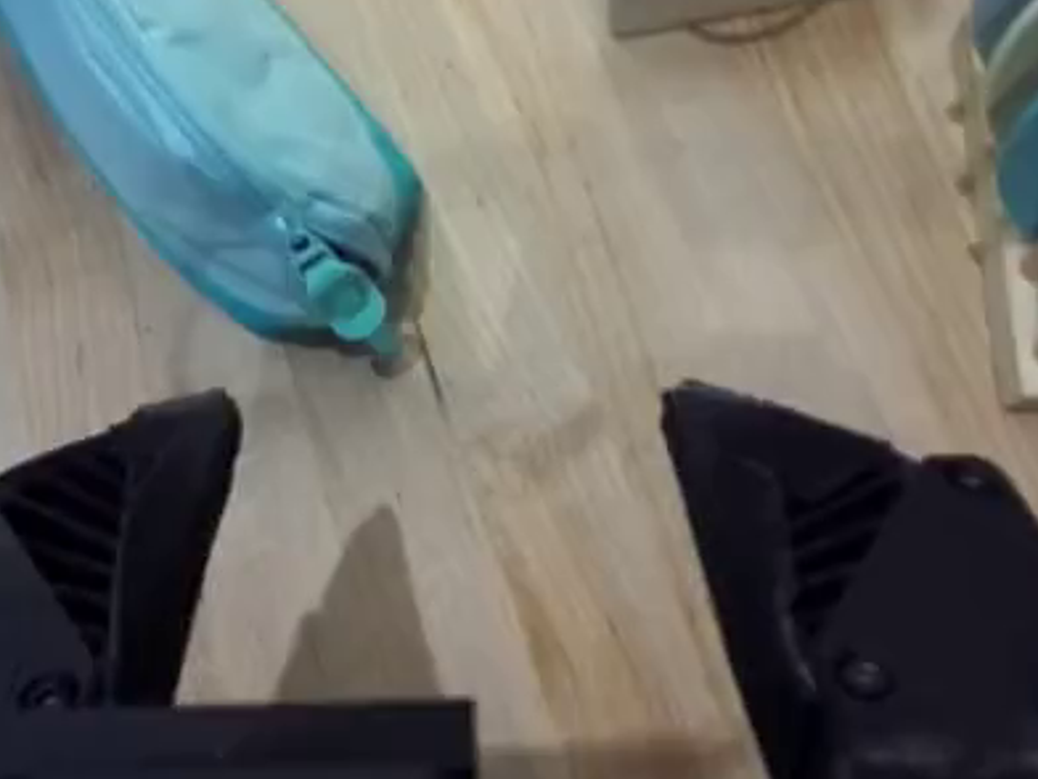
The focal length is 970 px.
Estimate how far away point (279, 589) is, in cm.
29.9
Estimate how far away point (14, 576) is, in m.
0.126
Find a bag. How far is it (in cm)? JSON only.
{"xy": [160, 94], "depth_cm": 25.7}
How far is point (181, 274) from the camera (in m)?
0.321
